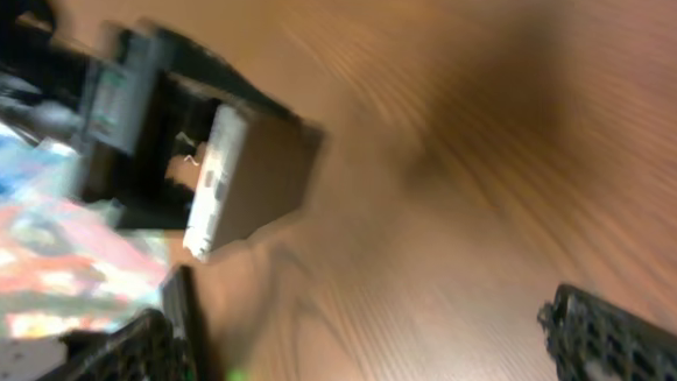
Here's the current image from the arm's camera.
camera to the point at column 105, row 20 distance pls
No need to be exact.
It's about 70 centimetres away.
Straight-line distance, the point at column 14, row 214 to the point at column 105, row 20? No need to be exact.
Just about 51 centimetres.
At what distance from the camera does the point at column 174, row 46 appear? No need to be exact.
It's roughly 19 centimetres from the lens.
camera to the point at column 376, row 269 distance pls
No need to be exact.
The depth is 37 centimetres.
